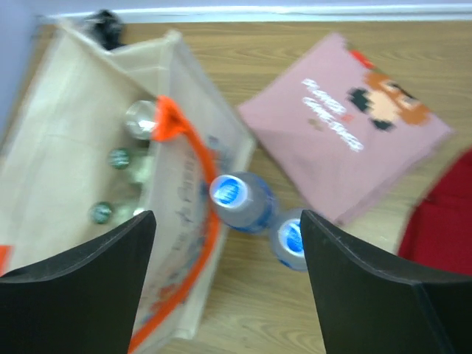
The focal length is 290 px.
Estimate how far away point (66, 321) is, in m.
0.07
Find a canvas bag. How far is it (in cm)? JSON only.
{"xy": [85, 85], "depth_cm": 32.0}
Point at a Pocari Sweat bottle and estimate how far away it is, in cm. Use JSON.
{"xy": [246, 204], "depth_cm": 27.1}
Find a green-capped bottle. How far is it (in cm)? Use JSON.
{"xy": [135, 161], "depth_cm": 35.5}
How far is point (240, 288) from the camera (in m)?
0.44
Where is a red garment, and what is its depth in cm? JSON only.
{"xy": [436, 241], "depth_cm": 36.3}
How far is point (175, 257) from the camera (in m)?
0.29
